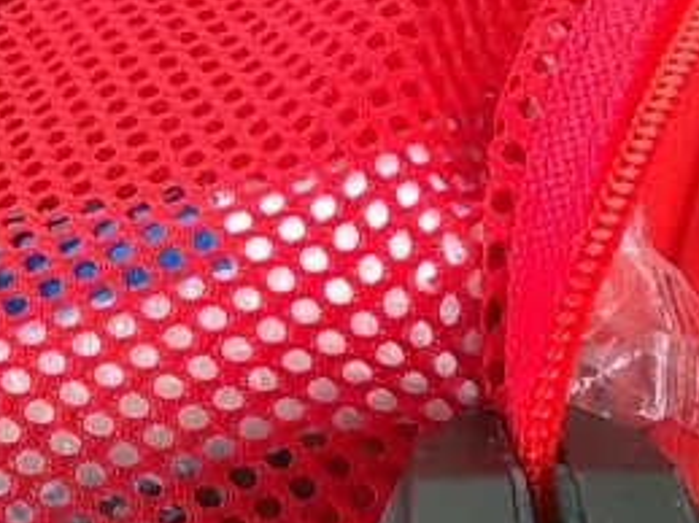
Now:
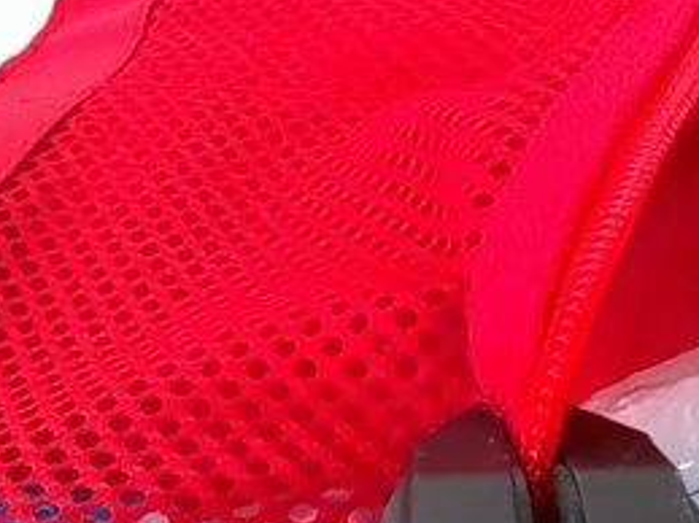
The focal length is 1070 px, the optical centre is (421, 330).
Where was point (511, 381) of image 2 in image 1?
on the gripper
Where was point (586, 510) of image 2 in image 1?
on the gripper
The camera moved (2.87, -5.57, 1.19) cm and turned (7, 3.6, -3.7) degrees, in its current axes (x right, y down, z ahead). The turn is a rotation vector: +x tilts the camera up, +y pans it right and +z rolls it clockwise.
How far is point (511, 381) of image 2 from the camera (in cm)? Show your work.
Match in image 1: it moves with the camera, so can't triangulate
Estimated depth ~ 9.5 cm
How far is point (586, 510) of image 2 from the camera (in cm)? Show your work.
Match in image 1: it moves with the camera, so can't triangulate
Estimated depth ~ 7.3 cm
